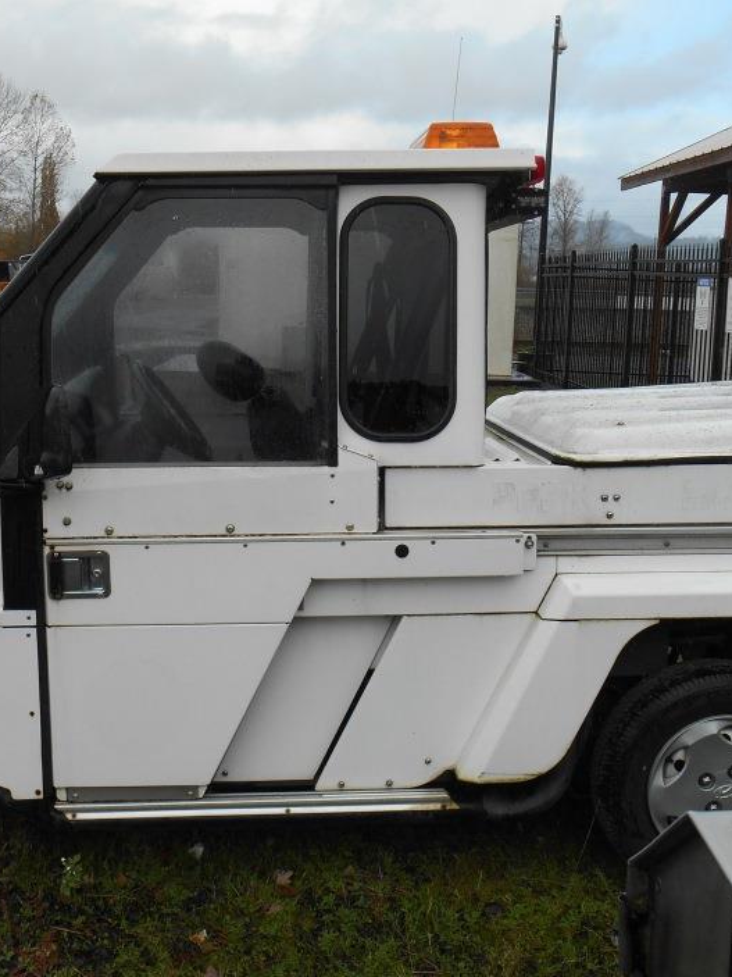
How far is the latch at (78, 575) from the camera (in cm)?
254.8
